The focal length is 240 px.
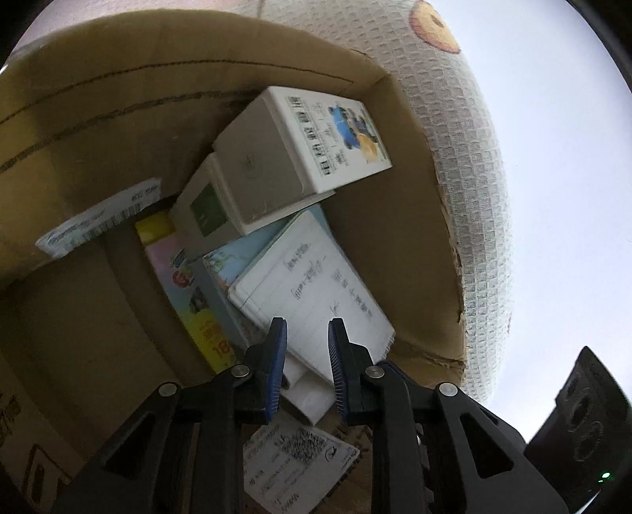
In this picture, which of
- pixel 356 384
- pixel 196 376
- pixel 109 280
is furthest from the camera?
pixel 196 376

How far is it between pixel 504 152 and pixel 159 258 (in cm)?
30.7

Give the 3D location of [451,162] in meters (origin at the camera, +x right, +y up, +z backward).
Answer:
(0.116, 0.084, -0.169)

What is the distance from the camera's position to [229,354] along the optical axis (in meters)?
0.203

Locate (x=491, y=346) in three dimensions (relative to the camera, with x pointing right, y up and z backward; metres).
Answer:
(0.211, -0.100, -0.221)

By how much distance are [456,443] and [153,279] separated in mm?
225

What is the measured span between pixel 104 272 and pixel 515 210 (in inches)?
14.41

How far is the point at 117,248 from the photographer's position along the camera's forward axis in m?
0.155

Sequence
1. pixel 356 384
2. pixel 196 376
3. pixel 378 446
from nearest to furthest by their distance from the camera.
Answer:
pixel 378 446
pixel 356 384
pixel 196 376

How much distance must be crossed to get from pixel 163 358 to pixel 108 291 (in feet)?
0.257

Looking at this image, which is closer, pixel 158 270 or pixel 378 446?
pixel 378 446

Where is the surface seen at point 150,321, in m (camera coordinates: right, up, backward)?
(-0.143, -0.051, -0.174)

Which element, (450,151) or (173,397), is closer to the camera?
(173,397)

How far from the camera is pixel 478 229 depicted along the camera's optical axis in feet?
0.597

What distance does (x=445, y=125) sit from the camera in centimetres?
15.7

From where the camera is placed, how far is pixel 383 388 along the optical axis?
0.067 meters

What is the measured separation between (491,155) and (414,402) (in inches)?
7.91

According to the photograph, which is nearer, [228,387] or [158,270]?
[228,387]

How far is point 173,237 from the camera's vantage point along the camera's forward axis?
180 mm

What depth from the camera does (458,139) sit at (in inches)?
6.18

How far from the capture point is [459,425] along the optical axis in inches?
1.91

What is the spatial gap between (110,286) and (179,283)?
6.6cm

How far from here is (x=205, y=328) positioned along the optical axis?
0.194 meters
